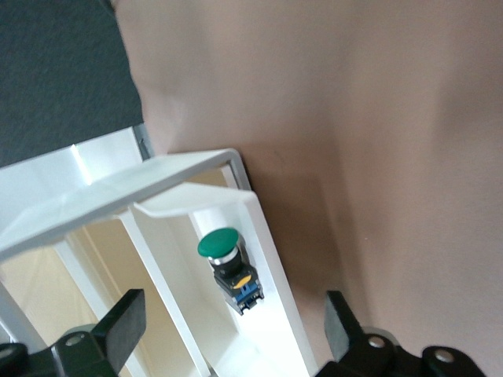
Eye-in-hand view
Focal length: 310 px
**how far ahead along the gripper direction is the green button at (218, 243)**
~107 millimeters

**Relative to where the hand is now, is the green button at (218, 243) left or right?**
left

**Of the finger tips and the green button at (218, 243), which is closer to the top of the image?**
the green button at (218, 243)

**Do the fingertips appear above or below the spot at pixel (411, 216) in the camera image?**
below

